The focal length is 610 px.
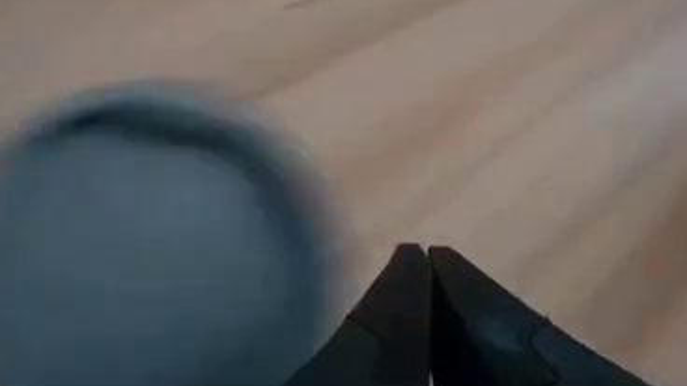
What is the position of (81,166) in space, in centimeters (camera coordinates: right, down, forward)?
(-6.5, -0.7, 15.4)

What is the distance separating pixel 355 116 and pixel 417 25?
4.7 cm

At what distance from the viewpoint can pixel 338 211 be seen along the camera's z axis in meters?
0.180

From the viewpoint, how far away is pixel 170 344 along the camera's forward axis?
149mm

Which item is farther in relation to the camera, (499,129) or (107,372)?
(499,129)

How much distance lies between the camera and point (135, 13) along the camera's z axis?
17.3 cm

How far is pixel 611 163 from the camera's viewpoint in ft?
0.756

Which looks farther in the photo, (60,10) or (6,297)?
(60,10)

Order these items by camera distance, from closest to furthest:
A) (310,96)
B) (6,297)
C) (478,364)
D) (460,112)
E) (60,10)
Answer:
(478,364) < (6,297) < (60,10) < (310,96) < (460,112)

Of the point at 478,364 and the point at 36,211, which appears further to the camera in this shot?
the point at 36,211

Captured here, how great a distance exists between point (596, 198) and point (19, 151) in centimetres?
18.8

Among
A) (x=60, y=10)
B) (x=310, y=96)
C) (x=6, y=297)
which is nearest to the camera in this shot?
(x=6, y=297)

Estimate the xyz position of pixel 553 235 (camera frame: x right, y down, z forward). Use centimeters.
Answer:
(7.4, 1.5, 20.9)

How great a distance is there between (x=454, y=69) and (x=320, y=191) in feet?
0.235

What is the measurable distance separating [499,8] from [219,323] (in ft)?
0.521

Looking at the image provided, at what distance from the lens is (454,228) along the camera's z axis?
0.635ft

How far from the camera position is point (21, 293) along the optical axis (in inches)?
5.59

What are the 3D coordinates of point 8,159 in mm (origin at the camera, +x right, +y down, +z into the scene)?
(-81, -8, 150)

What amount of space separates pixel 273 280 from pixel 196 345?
0.083 feet

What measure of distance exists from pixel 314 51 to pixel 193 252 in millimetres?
76

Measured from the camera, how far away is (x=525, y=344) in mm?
68

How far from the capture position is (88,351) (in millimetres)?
143

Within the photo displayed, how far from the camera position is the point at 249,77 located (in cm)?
18.1
